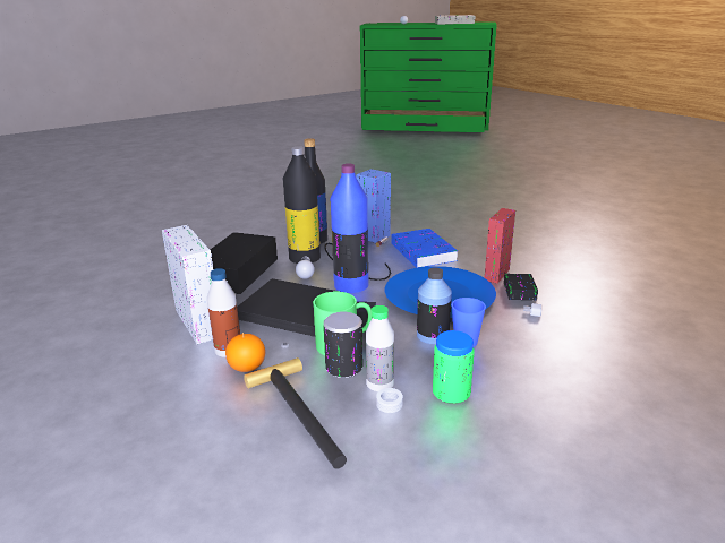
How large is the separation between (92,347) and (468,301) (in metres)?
0.804

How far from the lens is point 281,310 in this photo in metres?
1.323

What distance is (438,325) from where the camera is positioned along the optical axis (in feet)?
3.986

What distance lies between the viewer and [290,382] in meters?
1.121

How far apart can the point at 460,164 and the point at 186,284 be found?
1.560 metres

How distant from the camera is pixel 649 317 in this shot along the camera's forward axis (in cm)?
131.8

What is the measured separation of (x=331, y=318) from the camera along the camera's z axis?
3.679 ft

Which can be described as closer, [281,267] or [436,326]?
[436,326]

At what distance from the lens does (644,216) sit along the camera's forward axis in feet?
6.172

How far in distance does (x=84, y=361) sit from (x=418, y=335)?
69.4 centimetres

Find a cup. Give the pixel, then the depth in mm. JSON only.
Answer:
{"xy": [468, 320], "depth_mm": 1181}

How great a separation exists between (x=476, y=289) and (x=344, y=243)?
1.124ft

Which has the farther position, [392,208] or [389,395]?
[392,208]

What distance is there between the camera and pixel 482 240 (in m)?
1.729

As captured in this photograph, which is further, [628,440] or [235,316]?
[235,316]

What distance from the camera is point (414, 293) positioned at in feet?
4.690

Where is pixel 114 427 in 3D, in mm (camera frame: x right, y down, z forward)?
(-430, 271, 1016)

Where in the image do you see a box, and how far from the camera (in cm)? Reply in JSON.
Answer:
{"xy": [244, 258], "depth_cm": 147.6}

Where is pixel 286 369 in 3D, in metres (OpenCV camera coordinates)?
(-0.147, 0.189, 1.127)
